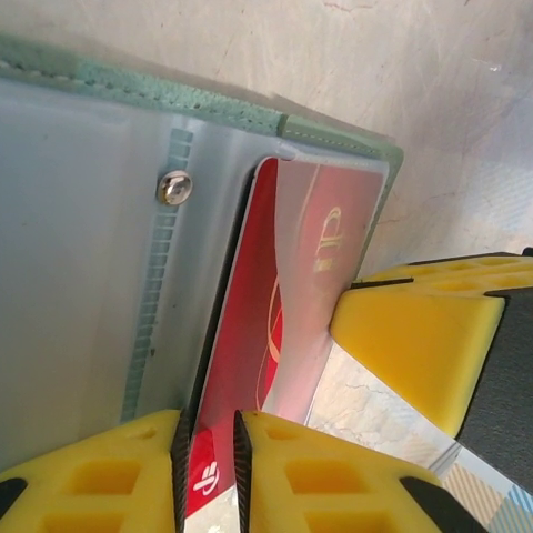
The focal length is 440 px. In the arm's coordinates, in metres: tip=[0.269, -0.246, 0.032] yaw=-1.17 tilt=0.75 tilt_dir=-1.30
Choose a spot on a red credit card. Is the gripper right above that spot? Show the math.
Red credit card: pixel (243, 334)
Where the gripper would land: (196, 418)
Error right in the picture ≈ 0.013 m
Error up in the picture ≈ 0.016 m
Picture right, in the arm's axes = (cos(yaw), sin(yaw)) = (cos(-1.17), sin(-1.17)) = (0.390, -0.921)
Picture up, in the arm's axes = (-sin(yaw), cos(yaw)) = (0.921, 0.390)
Move = error right * picture right + error up * picture up = 0.013 * (0.390, -0.921) + 0.016 * (0.921, 0.390) = (0.020, -0.006) m
Target = tip + move = (0.269, -0.246) + (0.020, -0.006) = (0.289, -0.252) m
Length of the move = sqrt(0.020^2 + (-0.006)^2) = 0.021 m
Lined up (within 0.02 m)? 0.021 >= 0.02, so no
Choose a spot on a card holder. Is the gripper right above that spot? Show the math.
Card holder: pixel (139, 88)
Where the gripper would land: (196, 418)
Error right in the picture ≈ -0.003 m
Error up in the picture ≈ 0.067 m
Picture right, in the arm's axes = (cos(yaw), sin(yaw)) = (cos(-1.17), sin(-1.17)) = (0.390, -0.921)
Picture up, in the arm's axes = (-sin(yaw), cos(yaw)) = (0.921, 0.390)
Move = error right * picture right + error up * picture up = -0.003 * (0.390, -0.921) + 0.067 * (0.921, 0.390) = (0.061, 0.029) m
Target = tip + move = (0.269, -0.246) + (0.061, 0.029) = (0.330, -0.217) m
Length of the move = sqrt(0.061^2 + 0.029^2) = 0.068 m
Lined up (within 0.02 m)? 0.068 >= 0.02, so no
